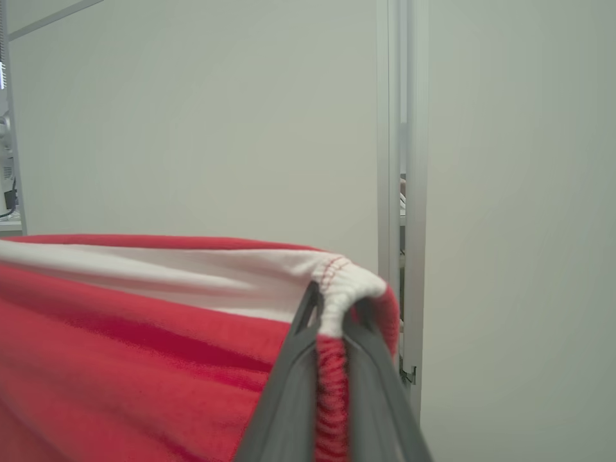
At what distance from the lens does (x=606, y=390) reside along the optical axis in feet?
1.27

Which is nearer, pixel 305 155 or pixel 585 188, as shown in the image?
pixel 585 188

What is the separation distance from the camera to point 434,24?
461 mm

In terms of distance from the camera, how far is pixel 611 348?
1.269 ft

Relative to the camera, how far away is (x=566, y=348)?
16.15 inches

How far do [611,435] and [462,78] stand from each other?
0.56 m

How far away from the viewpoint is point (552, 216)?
41.5 centimetres

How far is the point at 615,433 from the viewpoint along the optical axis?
38.3 centimetres

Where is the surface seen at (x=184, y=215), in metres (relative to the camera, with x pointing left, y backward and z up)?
(0.254, -0.675, 0.031)

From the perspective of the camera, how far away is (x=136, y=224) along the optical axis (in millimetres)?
730

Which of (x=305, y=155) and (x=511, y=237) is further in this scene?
(x=305, y=155)

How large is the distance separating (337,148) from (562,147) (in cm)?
32.0

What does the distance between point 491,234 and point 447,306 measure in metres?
0.13

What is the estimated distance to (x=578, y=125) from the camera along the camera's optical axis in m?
0.40

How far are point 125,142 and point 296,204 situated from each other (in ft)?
1.41

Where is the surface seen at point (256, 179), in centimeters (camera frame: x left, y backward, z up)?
(9.5, -60.2, 9.3)

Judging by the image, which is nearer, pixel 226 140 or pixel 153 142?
pixel 226 140

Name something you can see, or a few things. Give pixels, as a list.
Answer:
- garment (112,333)
